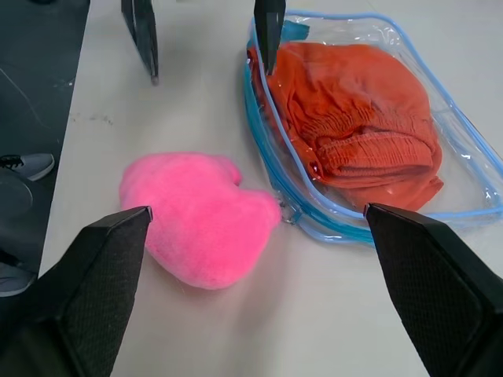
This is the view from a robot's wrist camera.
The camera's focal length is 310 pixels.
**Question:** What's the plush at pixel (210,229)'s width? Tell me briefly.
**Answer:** Something like 90 mm.

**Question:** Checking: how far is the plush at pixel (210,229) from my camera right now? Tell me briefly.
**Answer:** Roughly 165 mm from the viewpoint.

